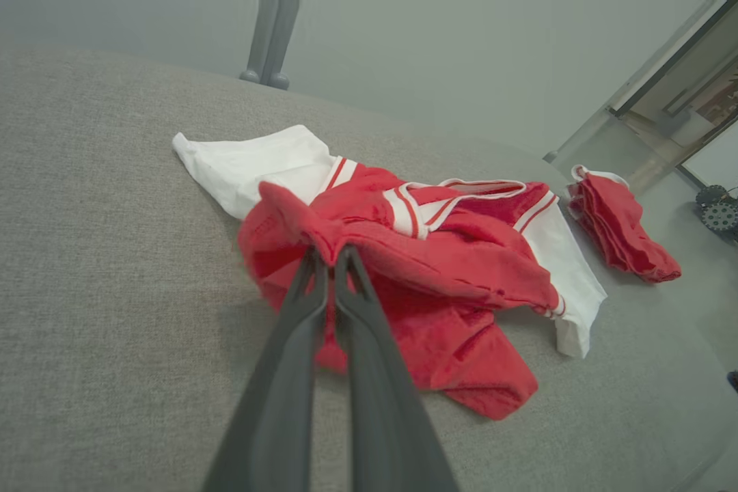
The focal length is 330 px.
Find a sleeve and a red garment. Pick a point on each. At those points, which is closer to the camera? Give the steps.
Sleeve: pixel (547, 233), depth: about 32.3 cm
Red garment: pixel (607, 210), depth: about 39.8 cm
Comparison: 32.3 < 39.8
Closer to the camera: sleeve
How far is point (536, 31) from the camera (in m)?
0.74
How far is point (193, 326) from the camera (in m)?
0.18
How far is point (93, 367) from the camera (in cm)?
15.1
